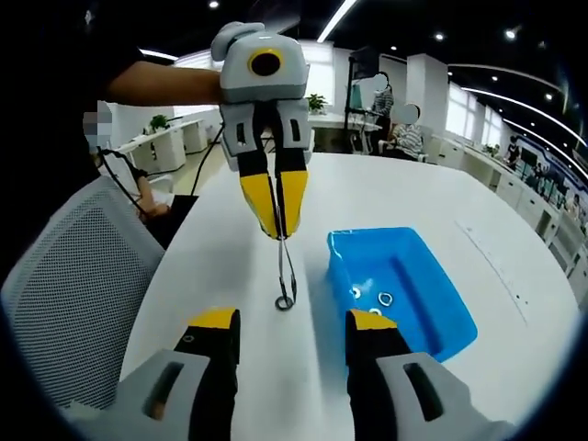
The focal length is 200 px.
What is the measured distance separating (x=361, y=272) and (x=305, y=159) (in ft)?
0.519

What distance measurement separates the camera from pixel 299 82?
13.6 centimetres

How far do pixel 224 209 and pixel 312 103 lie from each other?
9.725ft

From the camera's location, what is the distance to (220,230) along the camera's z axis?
0.302m

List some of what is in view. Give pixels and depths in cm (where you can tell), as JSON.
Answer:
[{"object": "container", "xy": [432, 317], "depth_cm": 16.2}, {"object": "washer", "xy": [286, 301], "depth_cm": 19.9}, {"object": "tweezers", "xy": [286, 266]}, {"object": "mesh chair", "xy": [69, 277]}]

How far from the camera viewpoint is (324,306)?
0.197 m

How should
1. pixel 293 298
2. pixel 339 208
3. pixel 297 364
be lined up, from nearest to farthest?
pixel 297 364 < pixel 293 298 < pixel 339 208

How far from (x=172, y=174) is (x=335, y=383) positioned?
3374 mm

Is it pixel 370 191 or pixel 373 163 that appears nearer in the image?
pixel 370 191

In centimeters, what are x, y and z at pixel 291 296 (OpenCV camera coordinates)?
(-0.4, 8.0, 20.7)

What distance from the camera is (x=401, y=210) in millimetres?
365

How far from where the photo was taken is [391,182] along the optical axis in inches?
19.19

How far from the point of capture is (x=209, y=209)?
0.352 metres

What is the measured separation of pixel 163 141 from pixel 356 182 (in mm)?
3384

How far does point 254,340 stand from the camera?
162 millimetres

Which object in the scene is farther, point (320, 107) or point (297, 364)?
point (320, 107)

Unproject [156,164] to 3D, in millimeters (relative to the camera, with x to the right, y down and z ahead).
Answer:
(-2505, -1085, 2738)

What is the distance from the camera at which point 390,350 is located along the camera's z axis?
2.40 inches
